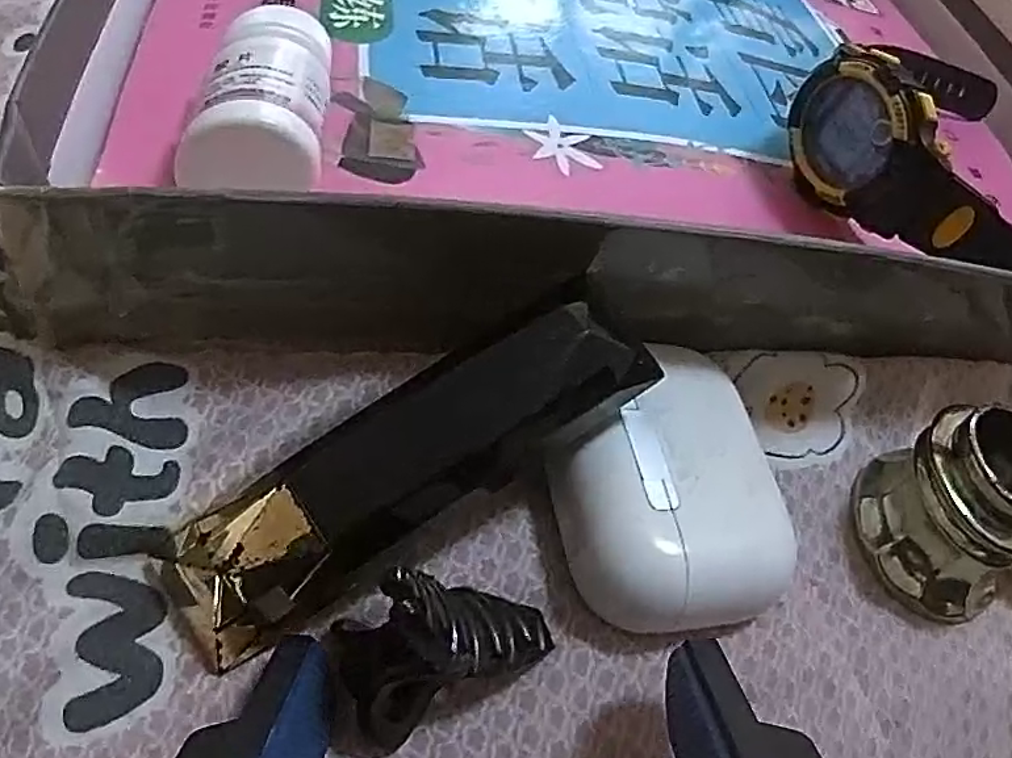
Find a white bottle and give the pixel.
(258,103)
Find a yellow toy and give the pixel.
The camera can't see the yellow toy from here.
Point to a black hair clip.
(440,644)
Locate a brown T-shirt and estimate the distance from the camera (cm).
The camera can't see the brown T-shirt from here.
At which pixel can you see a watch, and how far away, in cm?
(882,137), 16.6 cm
